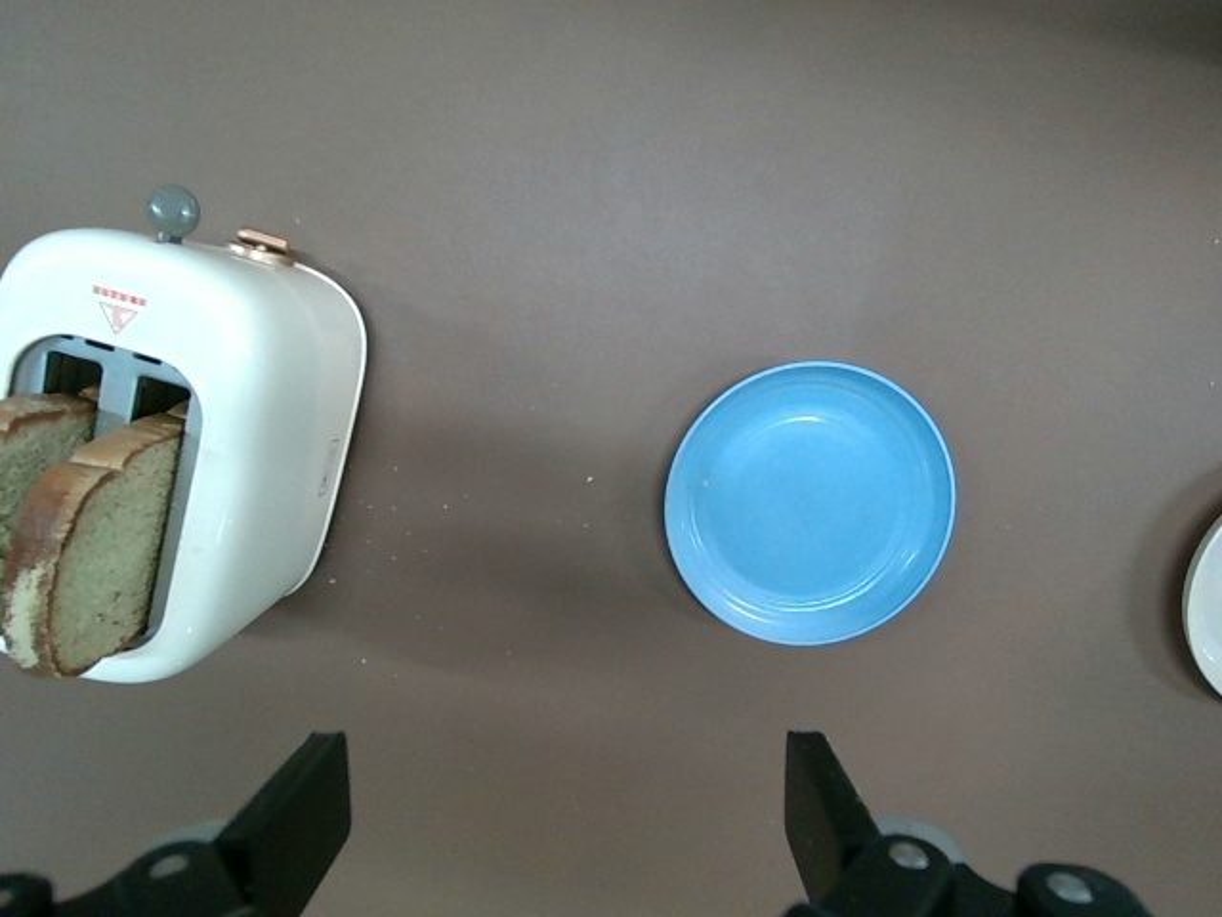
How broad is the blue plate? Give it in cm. 20.0 cm.
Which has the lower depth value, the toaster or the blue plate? The toaster.
